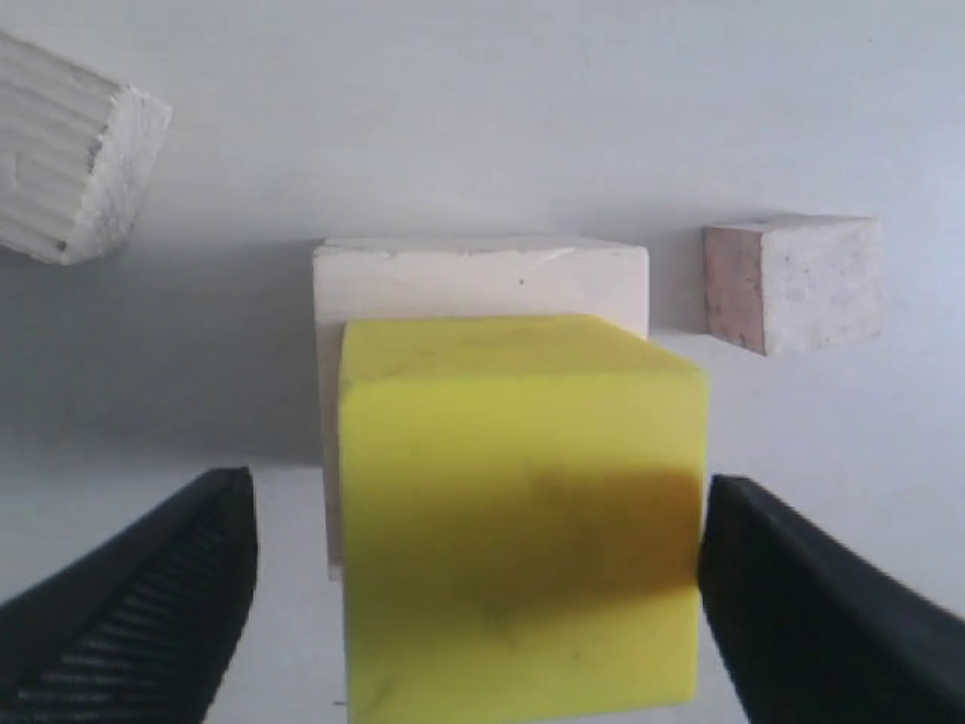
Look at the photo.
Question: What's the vertical misalignment between the gripper heading and the large cube @ (523, 451), seen in the wrist cam? Give it in cm. Number only. Use signs: + is up.
Answer: 1.3

Question: Side offset from my fingertips to the large cube @ (523, 451)? Give it in cm. Number only. Positive means right.
Answer: 0.5

